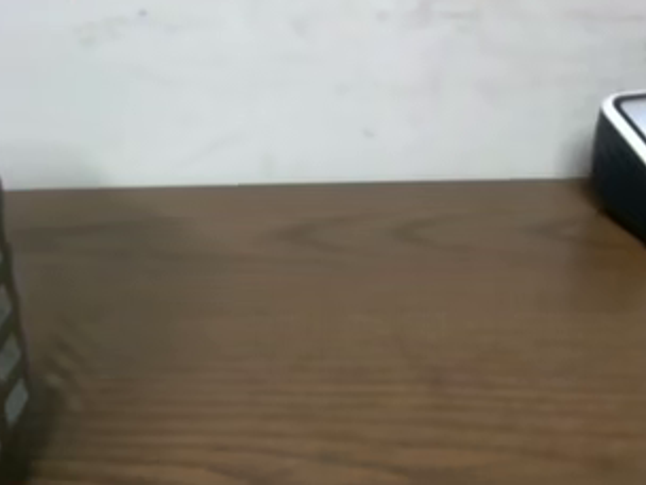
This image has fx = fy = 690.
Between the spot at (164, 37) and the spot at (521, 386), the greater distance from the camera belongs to the spot at (164, 37).
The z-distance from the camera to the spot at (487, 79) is 59.0 cm.
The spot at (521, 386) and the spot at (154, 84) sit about 39.7 cm from each other.
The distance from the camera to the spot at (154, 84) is 59.8 cm.
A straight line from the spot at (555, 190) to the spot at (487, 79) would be 11.3 cm long.
